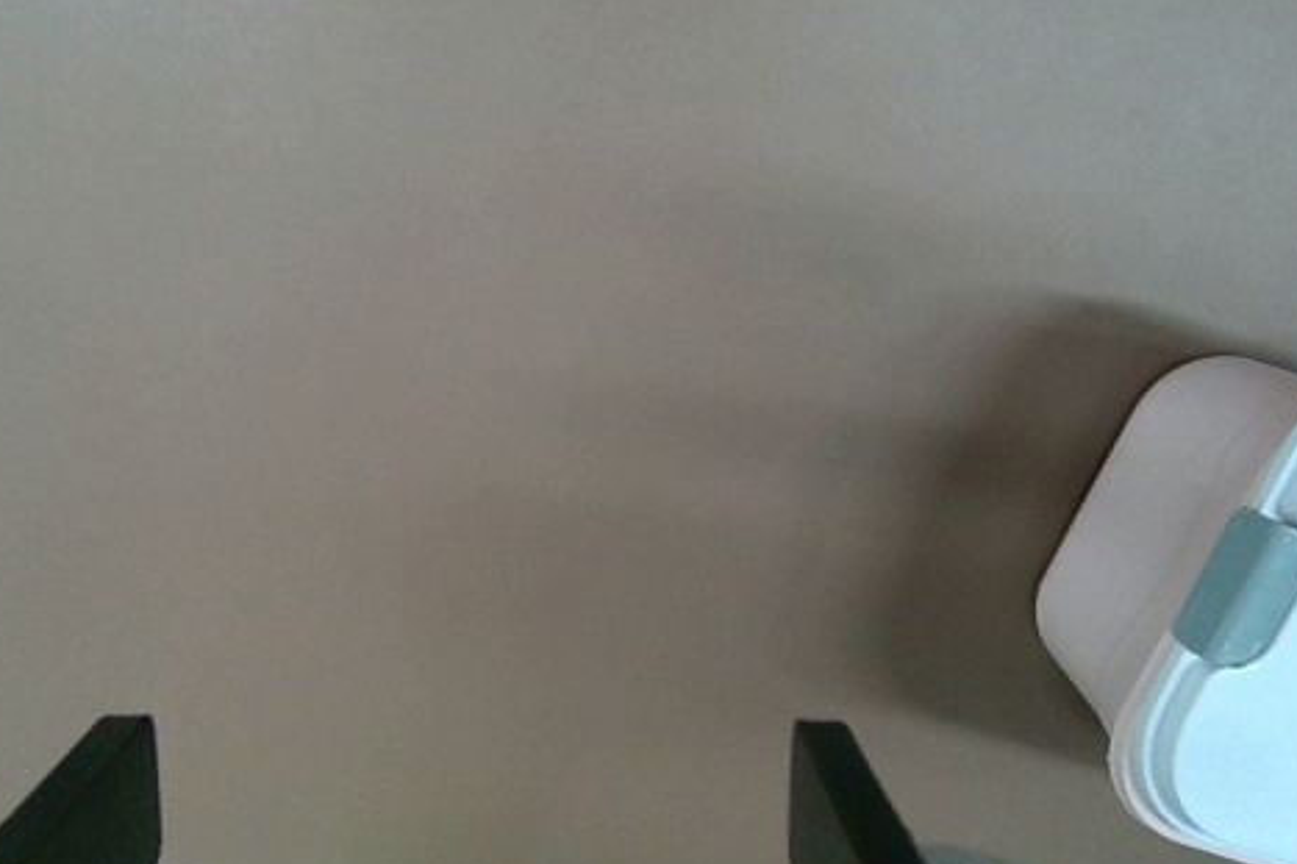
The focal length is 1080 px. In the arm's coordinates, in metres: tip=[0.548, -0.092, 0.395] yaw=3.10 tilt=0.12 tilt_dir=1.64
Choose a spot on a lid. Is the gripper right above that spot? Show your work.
Lid: pixel (1267, 745)
Spot straight below the gripper: (514, 335)
Gap right in the image: about 0.316 m
Gap up in the image: about -0.153 m
Image right, in the arm's axes = (cos(yaw), sin(yaw)) = (cos(3.10), sin(3.10)) = (-0.999, 0.042)
Image up, in the arm's axes = (-sin(yaw), cos(yaw)) = (-0.042, -0.999)
Move = gap right * image right + gap up * image up = 0.316 * (-0.999, 0.042) + (-0.153) * (-0.042, -0.999) = (-0.309, 0.166) m
Target = tip + move = (0.548, -0.092) + (-0.309, 0.166) = (0.239, 0.074) m
Distance to move = sqrt((-0.309)^2 + 0.166^2) = 0.351 m
Lined up (within 0.02 m)? 0.351 >= 0.02, so no
